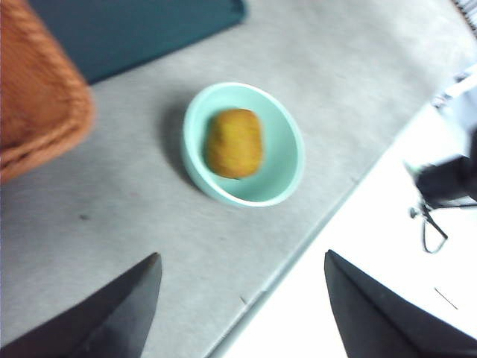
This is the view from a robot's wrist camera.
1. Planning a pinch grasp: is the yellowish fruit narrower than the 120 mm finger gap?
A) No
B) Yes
B
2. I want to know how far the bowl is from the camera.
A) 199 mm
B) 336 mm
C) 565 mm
B
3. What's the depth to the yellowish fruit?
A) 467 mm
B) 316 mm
B
